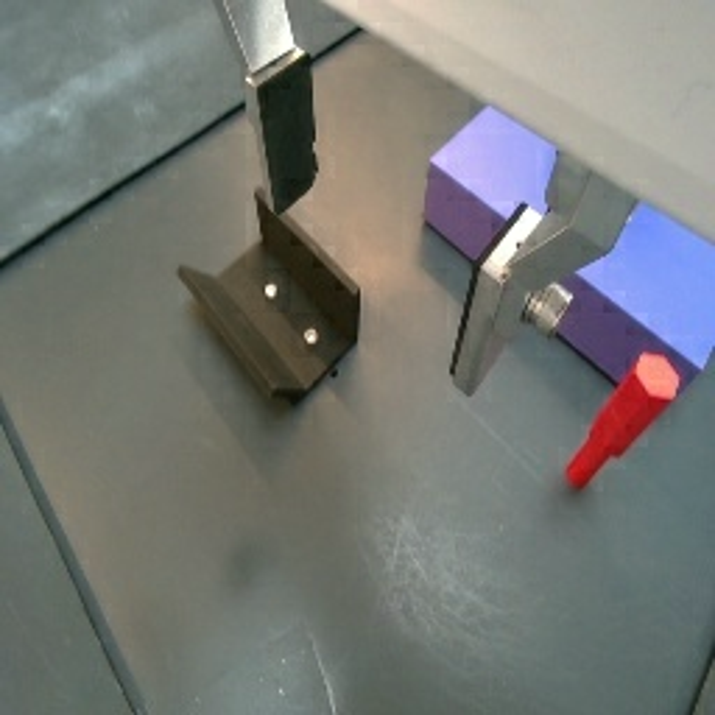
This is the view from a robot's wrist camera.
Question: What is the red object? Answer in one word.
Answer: Peg

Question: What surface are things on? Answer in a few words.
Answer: A scuffed, dark grey flat surface

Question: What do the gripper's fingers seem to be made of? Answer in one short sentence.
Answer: They seem to be made mostly of metal, with dark pads.

Question: Could you work out the distance between the surface at <40, 537> and the fixture at <280, 314> in millimetres?
Answer: 201 millimeters

Question: Compare the depth of the surface at <423, 210> and the surface at <40, 537>. Which is farther?
Answer: the surface at <423, 210>

